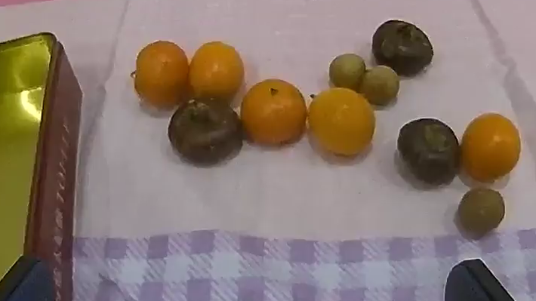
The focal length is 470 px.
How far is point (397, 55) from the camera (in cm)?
29.7
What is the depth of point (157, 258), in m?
0.232
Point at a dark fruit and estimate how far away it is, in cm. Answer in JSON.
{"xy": [399, 45], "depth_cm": 29.7}
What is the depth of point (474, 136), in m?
0.237
